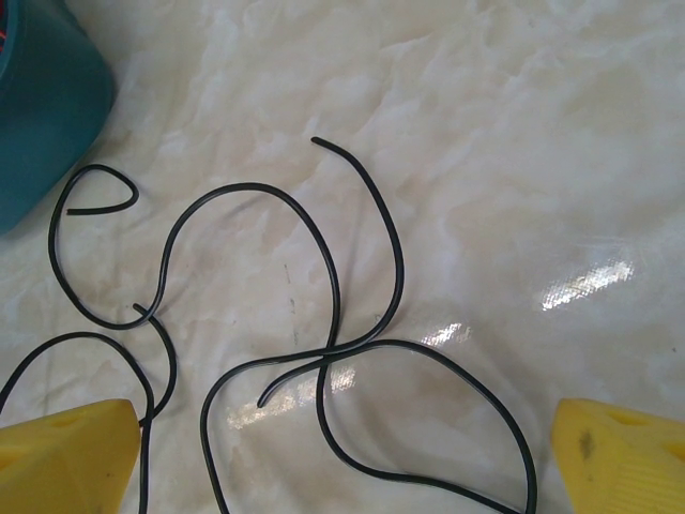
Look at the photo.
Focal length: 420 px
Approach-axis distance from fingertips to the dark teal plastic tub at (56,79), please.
The approach-axis offset between the TCP and the dark teal plastic tub at (56,79) is 15.0 cm.
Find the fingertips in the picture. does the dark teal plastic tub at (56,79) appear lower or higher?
In the picture, the dark teal plastic tub at (56,79) appears higher than the fingertips.
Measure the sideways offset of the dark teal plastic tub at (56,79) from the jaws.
The horizontal offset in the image from the tool tip to the dark teal plastic tub at (56,79) is 13.7 cm to the left.
